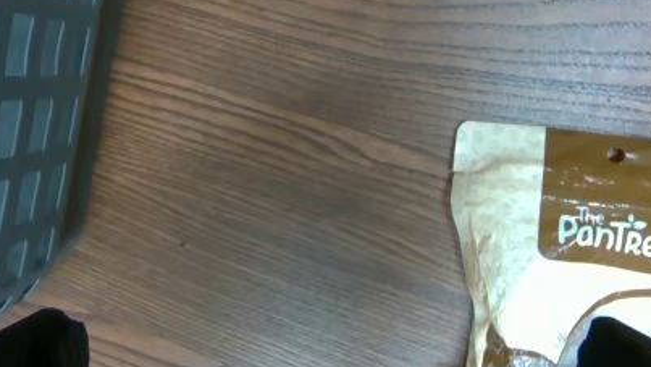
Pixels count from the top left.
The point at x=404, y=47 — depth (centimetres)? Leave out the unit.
27.8
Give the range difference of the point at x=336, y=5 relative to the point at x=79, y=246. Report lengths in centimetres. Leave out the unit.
-5.6
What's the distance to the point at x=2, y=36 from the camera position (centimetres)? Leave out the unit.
20.2
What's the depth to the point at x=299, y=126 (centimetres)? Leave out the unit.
29.6
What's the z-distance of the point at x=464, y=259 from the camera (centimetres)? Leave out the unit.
27.9
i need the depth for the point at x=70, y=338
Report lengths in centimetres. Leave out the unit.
9.9
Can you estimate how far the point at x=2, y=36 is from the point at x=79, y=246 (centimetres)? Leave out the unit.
17.0
